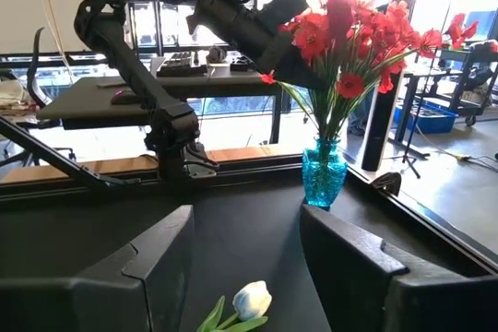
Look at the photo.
Input: From the camera's view, does the white tulip at pixel (251, 302) sit to the right or to the left of the red flower at pixel (349, 84)?
Output: left
Input: is the red flower at pixel (349, 84) left or right of the green stem at pixel (232, 318) in this picture?
Output: right
Input: Would the red flower at pixel (349, 84) be too wide to fit between fingers spread 6 cm apart? Reply YES or NO.
Output: NO
Input: Toward the red flower at pixel (349, 84), does the white tulip at pixel (251, 302) need to move up or down in the image?
Output: up
Input: Considering only the image's vertical axis, to reach the green stem at pixel (232, 318), which way does the red flower at pixel (349, 84) need to move?
Output: down
